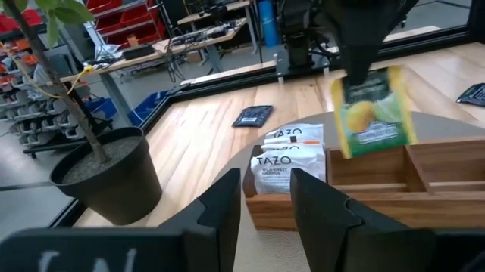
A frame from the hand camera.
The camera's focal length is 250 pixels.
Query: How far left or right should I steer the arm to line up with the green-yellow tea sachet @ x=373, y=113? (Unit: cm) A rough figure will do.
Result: From here, 11 centimeters to the right.
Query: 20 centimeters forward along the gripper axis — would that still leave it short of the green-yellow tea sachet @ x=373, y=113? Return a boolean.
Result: false
